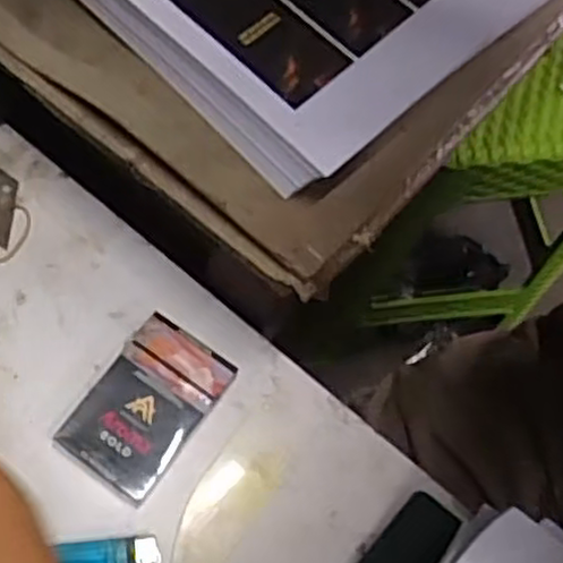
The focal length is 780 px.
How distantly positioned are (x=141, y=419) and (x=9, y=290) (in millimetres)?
117

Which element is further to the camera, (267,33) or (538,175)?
(538,175)

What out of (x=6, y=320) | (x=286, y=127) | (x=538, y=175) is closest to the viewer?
(x=286, y=127)

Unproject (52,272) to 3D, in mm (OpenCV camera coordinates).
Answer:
(-142, -6, 478)

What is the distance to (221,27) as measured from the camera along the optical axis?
0.43m

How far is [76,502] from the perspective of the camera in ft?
1.39

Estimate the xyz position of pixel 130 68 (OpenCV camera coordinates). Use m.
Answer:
(-0.084, -0.116, 0.445)

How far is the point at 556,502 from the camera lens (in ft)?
1.92

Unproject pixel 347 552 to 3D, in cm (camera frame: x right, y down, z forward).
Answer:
(3.8, 15.6, 44.4)

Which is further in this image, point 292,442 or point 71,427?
point 292,442

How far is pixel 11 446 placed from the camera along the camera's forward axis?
425mm

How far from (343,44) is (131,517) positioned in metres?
0.28

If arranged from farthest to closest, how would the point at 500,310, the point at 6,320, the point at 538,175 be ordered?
the point at 500,310
the point at 538,175
the point at 6,320

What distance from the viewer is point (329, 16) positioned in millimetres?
452

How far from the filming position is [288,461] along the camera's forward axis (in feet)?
1.50

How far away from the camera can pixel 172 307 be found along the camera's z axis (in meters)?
0.49

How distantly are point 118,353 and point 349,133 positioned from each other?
0.18 meters

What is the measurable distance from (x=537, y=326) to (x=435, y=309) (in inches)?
20.44

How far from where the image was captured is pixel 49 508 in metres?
0.42

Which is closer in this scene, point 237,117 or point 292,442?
point 237,117

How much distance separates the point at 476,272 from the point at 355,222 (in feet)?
3.01

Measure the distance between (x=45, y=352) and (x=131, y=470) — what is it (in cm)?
9.0

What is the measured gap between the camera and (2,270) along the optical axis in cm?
46.9
